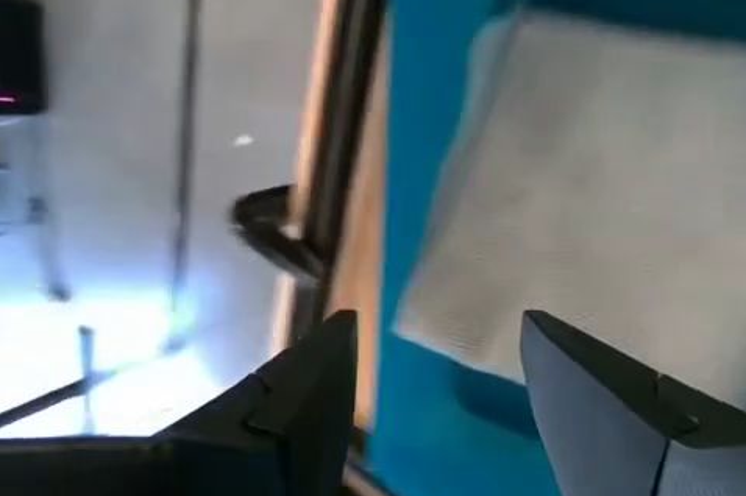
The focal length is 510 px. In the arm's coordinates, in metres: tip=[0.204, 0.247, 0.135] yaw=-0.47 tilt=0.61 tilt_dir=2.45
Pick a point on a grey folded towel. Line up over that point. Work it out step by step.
Grey folded towel: pixel (646, 230)
Spot straight below the gripper: (594, 239)
Offset right in the picture ≈ 0.018 m
Offset up in the picture ≈ 0.005 m
Picture right, in the arm's axes = (cos(yaw), sin(yaw)) = (cos(-0.47), sin(-0.47)) = (0.892, -0.453)
Picture up, in the arm's axes = (-sin(yaw), cos(yaw)) = (0.453, 0.892)
Move = offset right × picture right + offset up × picture up = 0.018 × (0.892, -0.453) + 0.005 × (0.453, 0.892) = (0.018, -0.004) m
Goal = tip + move = (0.204, 0.247) + (0.018, -0.004) = (0.222, 0.243) m
Distance to move = √(0.018² + (-0.004)²) = 0.018 m
Lined up to begin with (within 0.02 m)? 0.018 < 0.02, so yes
